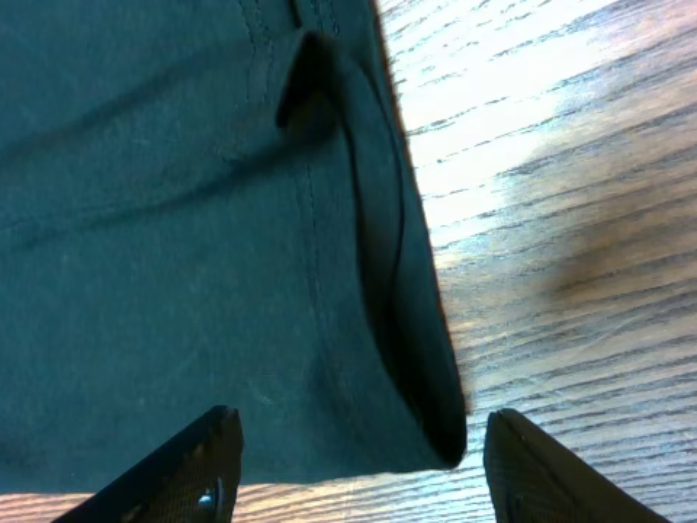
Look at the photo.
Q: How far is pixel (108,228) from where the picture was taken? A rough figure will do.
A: Depth: 17 cm.
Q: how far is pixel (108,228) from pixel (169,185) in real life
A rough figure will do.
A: Around 3 cm.
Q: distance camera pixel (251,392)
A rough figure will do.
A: Its depth is about 16 cm.
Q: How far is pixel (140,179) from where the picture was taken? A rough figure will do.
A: Roughly 16 cm.
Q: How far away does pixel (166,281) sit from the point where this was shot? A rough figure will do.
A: Estimated at 17 cm.
